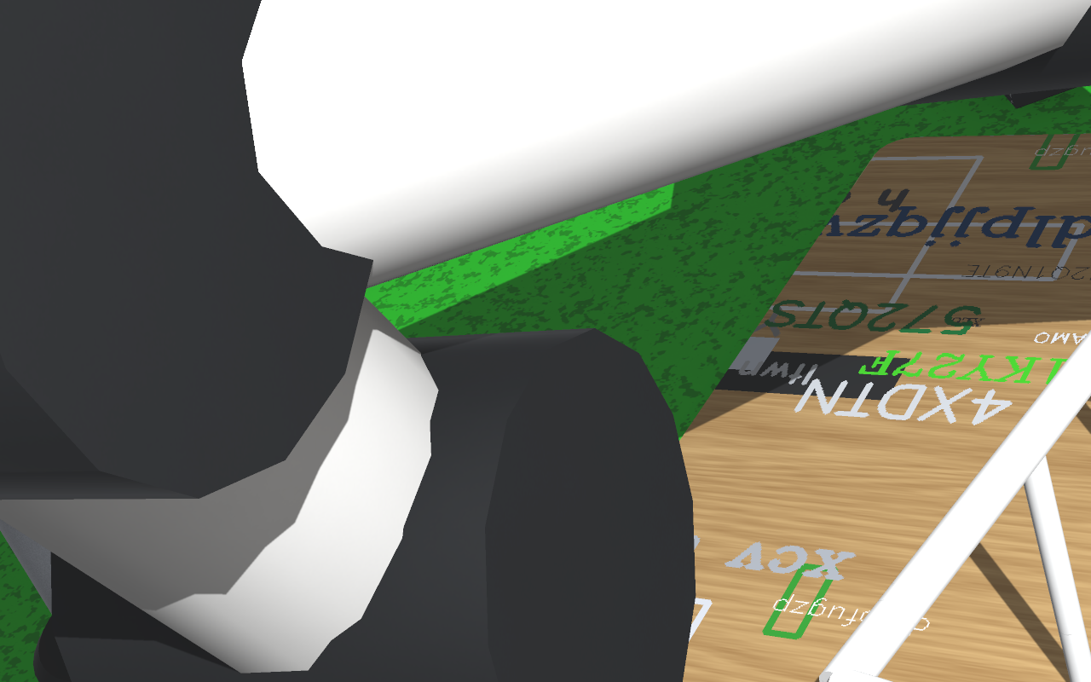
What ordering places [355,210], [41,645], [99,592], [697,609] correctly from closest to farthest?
[355,210] < [99,592] < [697,609] < [41,645]

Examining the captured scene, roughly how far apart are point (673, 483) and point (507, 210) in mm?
120

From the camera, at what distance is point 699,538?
25.75 inches

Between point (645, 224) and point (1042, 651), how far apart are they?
1.139ft

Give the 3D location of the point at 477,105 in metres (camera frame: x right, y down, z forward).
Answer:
(-0.012, -0.041, 0.324)

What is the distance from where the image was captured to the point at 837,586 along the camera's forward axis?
24.05 inches

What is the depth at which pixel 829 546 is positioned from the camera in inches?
24.75

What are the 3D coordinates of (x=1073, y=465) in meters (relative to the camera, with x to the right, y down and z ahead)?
(0.176, 0.042, 0.623)

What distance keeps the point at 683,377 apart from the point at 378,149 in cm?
43.9

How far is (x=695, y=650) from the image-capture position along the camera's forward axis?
60.8cm

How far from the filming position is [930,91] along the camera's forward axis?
40.9 centimetres

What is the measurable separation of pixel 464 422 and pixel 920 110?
53.4 centimetres

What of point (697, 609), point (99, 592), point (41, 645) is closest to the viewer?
point (99, 592)

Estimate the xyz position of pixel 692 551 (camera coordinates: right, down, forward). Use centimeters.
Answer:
(3.6, 5.1, 45.2)

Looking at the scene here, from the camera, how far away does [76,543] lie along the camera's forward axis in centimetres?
34.1

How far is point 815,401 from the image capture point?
0.698m

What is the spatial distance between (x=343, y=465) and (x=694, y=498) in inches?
13.14

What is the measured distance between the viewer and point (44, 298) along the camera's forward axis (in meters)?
0.259

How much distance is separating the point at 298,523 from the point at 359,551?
0.019 m

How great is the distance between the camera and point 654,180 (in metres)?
0.368

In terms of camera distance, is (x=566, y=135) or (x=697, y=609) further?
(x=697, y=609)

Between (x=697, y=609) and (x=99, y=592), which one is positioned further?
(x=697, y=609)
